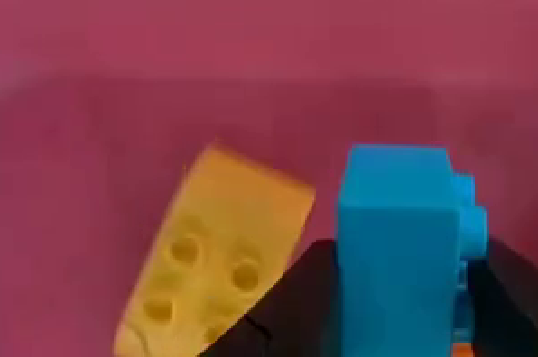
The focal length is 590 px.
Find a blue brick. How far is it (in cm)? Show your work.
Position in the image: (414, 220)
Edges: (338, 262), (464, 262)
Apparent span = 464 − 338 = 126 px
Actual span ≈ 2.0 cm
Distance from the camera = focal length × actual span ÷ apparent span = 590 × 2.0 ÷ 126 = 9.4 cm
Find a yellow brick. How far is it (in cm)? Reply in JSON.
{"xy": [241, 206], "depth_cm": 15.2}
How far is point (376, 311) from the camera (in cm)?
9.5
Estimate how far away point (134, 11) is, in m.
0.171
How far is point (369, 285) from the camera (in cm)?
9.4
